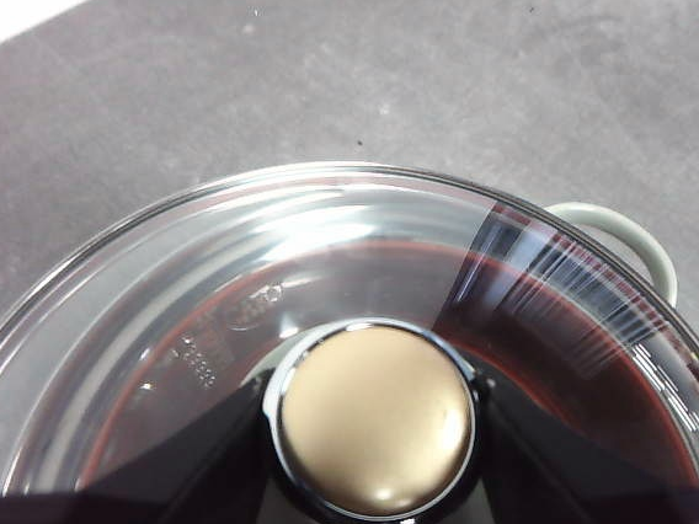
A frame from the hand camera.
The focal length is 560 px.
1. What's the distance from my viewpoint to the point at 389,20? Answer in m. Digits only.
0.503
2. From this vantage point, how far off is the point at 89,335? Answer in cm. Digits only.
17.7
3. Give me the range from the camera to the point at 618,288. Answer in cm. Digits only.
18.3
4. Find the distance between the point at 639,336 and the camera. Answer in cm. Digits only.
17.9
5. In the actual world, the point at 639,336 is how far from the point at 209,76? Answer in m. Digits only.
0.394
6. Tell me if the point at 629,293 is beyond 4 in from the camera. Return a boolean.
True
